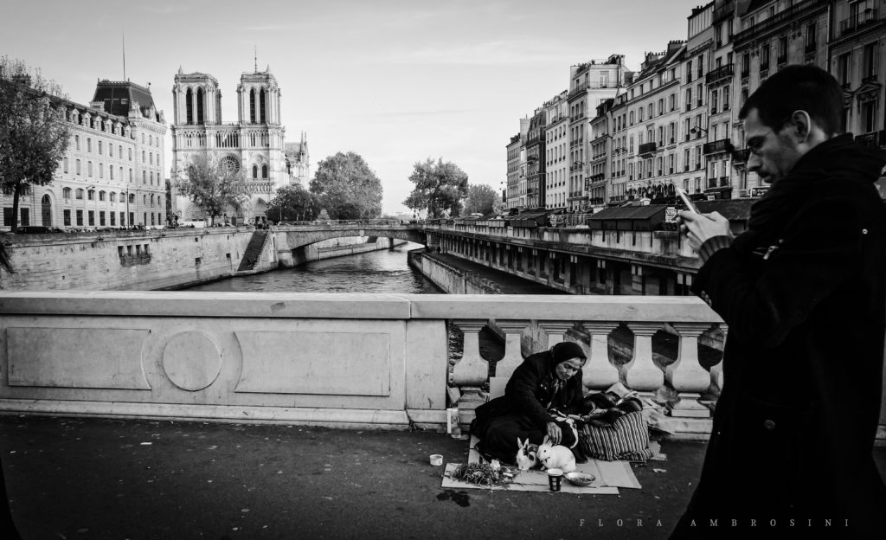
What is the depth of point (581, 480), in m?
3.826
